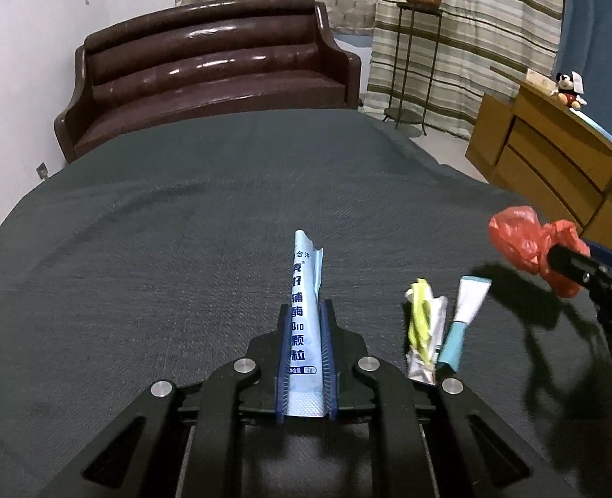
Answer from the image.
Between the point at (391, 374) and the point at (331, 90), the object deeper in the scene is the point at (331, 90).
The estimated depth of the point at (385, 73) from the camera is 1676 millimetres.
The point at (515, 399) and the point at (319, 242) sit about 184 millimetres from each other.
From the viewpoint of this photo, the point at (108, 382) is 120 millimetres away.
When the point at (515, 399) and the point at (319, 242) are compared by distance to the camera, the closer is the point at (515, 399).
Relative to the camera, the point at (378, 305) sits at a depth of 167 millimetres.
